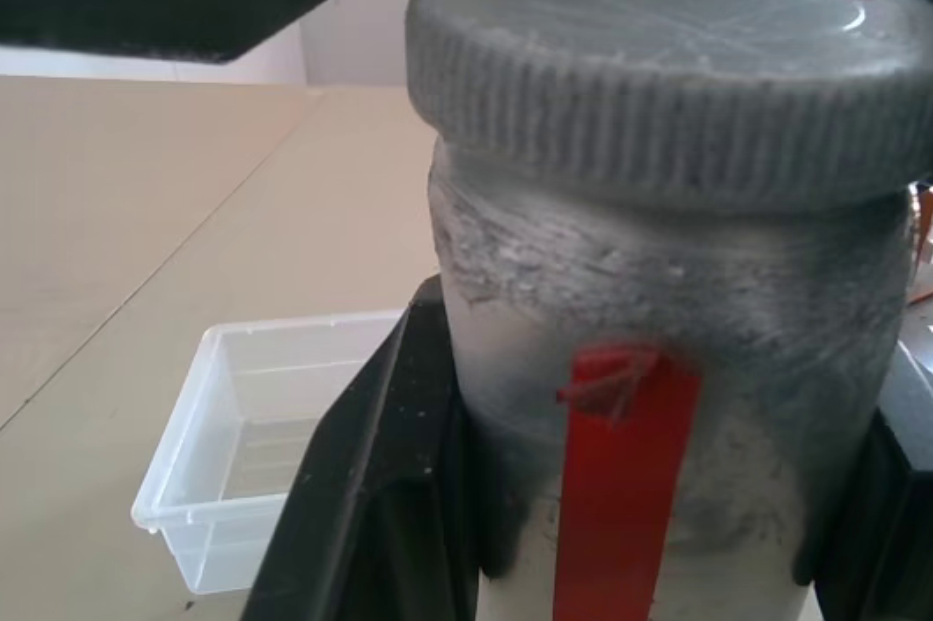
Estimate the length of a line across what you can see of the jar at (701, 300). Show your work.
True span ≈ 4.0 cm
Edges: (444, 300), (903, 300)
Apparent span = 903 - 444 = 459 px
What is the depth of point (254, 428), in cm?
29.4
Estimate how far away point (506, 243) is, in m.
0.057
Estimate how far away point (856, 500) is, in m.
0.067
